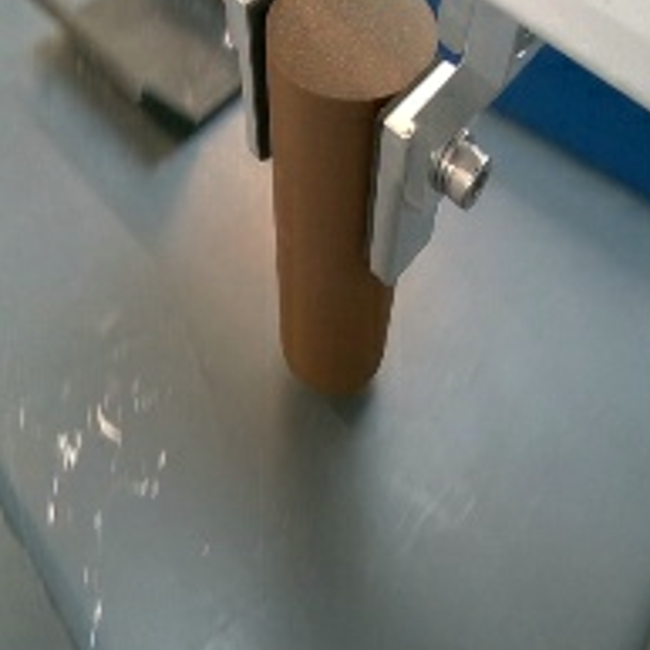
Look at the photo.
<question>Distance from the point at (102, 112) to the point at (220, 197) (cm)?</question>
<answer>8.7</answer>
<question>Say which is more distant from the camera: the point at (213, 48) or the point at (261, 75).</question>
<answer>point at (213, 48)</answer>
<question>The point at (624, 277) is how far from the point at (213, 48) (cm)?</question>
<answer>23.2</answer>
<question>How much further from the lens than the point at (62, 479) is the point at (220, 197) (cm)?</question>
<answer>6.1</answer>
